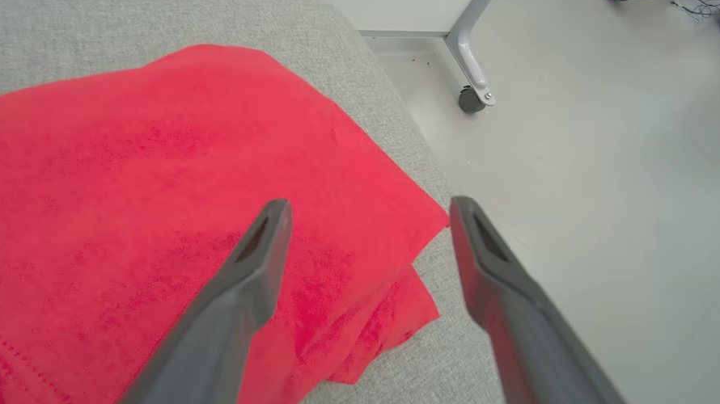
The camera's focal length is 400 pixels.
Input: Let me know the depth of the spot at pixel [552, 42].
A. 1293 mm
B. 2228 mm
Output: A. 1293 mm
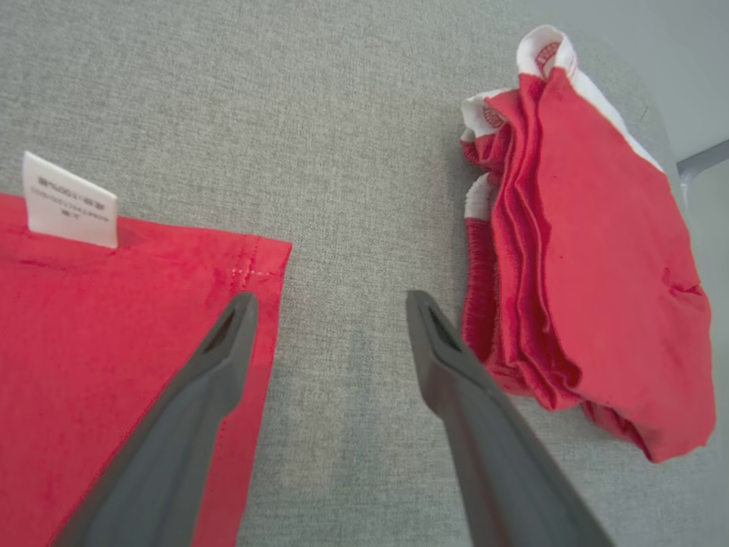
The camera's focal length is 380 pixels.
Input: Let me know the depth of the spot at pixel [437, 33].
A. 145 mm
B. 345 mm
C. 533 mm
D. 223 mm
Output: D. 223 mm
